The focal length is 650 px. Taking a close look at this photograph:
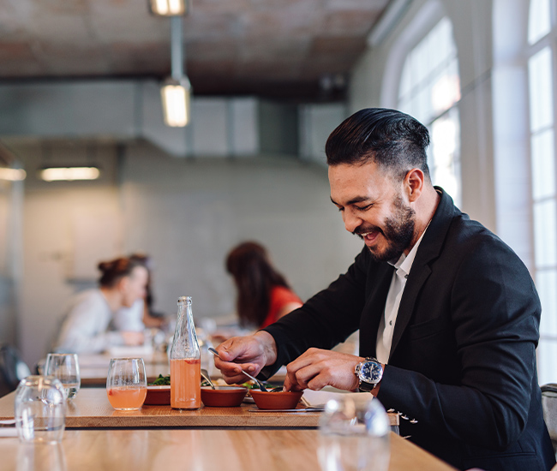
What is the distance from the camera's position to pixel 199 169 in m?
7.46

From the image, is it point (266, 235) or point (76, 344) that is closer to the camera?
point (76, 344)

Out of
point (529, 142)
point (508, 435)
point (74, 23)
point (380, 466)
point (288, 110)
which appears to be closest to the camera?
point (380, 466)

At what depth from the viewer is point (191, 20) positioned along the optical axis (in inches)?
210

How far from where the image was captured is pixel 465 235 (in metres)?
1.58

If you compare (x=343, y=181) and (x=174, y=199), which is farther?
(x=174, y=199)

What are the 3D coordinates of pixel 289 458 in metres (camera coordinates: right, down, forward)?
(0.02, 0.36, 1.05)

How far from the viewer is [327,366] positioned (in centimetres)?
138

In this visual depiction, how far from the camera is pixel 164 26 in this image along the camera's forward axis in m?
5.42

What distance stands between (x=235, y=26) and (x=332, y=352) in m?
4.62

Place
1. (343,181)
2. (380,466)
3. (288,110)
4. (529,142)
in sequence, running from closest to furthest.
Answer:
(380,466), (343,181), (529,142), (288,110)

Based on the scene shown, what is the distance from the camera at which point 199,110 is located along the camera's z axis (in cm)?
693

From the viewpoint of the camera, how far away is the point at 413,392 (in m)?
1.36

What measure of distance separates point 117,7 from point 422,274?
425 centimetres

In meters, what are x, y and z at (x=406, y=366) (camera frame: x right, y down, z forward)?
(0.32, 0.32, 1.60)

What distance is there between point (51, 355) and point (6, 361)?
156cm

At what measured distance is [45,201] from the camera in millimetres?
7523

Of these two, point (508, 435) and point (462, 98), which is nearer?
point (508, 435)

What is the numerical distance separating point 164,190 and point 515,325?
20.9 feet

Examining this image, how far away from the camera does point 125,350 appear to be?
3410mm

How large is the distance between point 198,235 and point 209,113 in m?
1.40

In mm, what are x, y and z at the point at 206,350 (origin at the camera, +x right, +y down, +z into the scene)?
(-323, 515, 2891)

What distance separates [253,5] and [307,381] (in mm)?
4261
